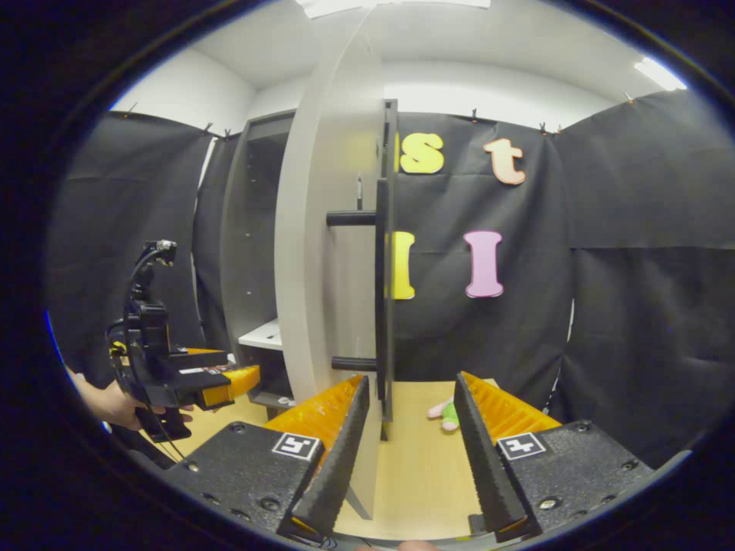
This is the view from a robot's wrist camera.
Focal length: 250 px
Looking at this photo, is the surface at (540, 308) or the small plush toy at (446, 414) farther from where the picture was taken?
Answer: The surface at (540, 308) sits farther back.
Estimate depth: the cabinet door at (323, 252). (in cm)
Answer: I'd say 17.4 cm.
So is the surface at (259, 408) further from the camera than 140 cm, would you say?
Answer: no
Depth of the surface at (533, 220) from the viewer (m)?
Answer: Roughly 0.877 m.
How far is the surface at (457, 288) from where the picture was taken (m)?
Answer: The surface at (457, 288) sits about 0.963 m away.
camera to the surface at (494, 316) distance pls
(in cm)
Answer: Somewhere near 92.0 cm.
